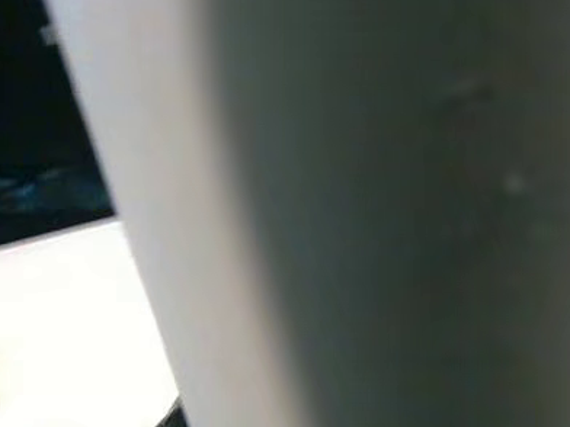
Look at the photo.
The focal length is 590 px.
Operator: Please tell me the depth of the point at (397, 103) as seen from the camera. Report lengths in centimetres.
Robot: 4.5 centimetres
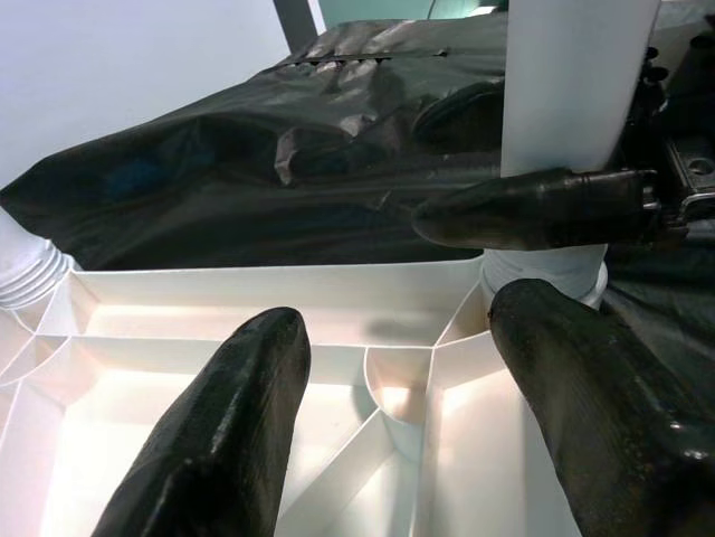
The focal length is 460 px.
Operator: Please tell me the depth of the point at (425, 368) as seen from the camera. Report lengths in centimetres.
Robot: 17.5 centimetres
